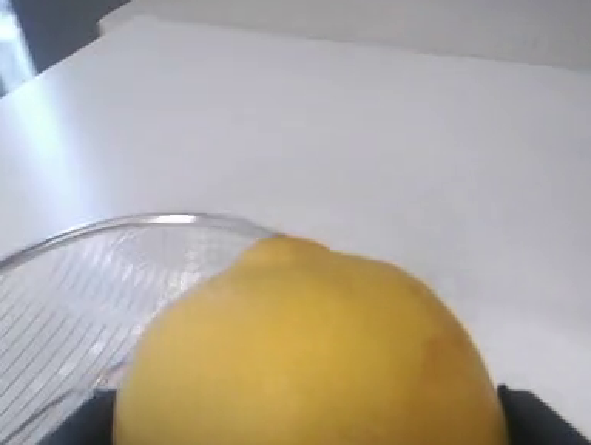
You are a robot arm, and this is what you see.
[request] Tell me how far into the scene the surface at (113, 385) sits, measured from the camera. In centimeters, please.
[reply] 38.1
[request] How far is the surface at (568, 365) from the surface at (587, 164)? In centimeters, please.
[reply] 19.5
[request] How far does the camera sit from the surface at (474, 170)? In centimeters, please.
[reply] 52.7
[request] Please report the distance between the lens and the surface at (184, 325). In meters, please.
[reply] 0.100
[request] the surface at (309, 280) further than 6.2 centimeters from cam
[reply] Yes
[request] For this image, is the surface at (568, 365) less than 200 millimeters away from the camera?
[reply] No
